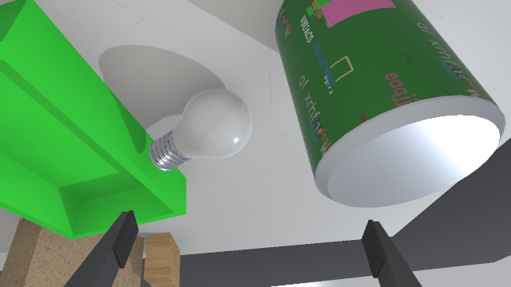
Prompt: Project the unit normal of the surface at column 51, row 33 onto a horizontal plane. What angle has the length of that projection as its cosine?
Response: 0°

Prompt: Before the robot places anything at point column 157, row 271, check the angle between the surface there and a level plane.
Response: 90°

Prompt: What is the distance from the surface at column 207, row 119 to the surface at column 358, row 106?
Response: 4 in

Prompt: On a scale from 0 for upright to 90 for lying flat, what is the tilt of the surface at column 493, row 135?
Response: 90°

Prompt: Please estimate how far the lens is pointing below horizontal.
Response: 37°

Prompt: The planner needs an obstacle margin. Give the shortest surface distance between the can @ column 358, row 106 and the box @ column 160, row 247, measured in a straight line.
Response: 12 in

